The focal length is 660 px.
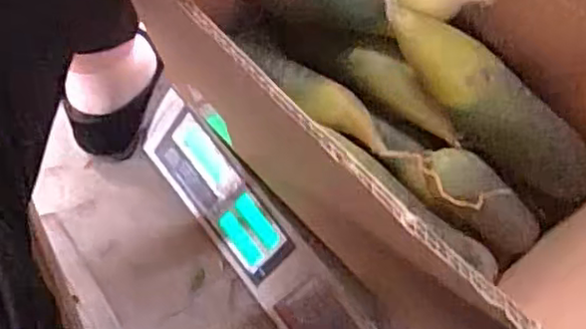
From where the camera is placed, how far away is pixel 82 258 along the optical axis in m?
0.698

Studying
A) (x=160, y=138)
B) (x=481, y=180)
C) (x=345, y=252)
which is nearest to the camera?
(x=481, y=180)

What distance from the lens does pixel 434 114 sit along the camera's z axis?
511 mm

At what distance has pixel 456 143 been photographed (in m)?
0.510

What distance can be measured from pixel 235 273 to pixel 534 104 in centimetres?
35.0

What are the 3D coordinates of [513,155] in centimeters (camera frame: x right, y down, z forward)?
(16.8, -0.7, 49.3)

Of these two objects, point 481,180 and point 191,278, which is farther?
point 191,278

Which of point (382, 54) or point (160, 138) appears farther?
point (160, 138)

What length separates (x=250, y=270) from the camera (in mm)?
657

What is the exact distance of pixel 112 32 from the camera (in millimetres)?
536

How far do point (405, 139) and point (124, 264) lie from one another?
34.6cm

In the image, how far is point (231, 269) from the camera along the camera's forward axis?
68.4cm

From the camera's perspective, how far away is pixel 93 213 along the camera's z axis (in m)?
0.709

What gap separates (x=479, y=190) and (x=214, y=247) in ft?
1.009

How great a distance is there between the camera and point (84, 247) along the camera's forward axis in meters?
0.699

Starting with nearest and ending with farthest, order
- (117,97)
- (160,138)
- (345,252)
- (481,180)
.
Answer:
(481,180)
(345,252)
(117,97)
(160,138)

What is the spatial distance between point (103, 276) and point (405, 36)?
1.370 ft

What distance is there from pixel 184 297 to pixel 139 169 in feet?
0.482

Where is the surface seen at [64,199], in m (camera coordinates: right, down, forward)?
(-0.244, 0.038, 0.713)

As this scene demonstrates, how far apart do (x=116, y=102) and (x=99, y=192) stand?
12.2cm

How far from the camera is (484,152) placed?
0.506 metres

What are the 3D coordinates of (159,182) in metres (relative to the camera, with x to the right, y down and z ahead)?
(-0.143, 0.020, 0.715)

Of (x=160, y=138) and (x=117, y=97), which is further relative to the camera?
(x=160, y=138)
